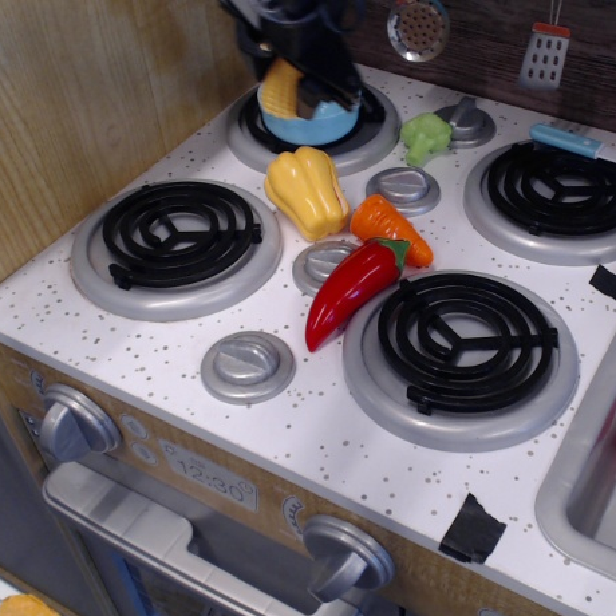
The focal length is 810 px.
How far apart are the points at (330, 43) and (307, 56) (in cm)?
1.5
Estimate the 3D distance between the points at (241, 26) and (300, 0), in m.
0.088
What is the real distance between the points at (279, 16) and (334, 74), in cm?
5.5
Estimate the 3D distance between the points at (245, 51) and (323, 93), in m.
0.057
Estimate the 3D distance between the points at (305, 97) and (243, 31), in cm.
5.1
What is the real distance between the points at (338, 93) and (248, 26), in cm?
6.4
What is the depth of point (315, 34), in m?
0.447
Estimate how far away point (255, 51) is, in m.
0.483
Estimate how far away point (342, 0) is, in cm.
44.6
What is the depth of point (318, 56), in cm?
45.8
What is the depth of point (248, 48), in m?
0.480
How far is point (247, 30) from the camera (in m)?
0.471
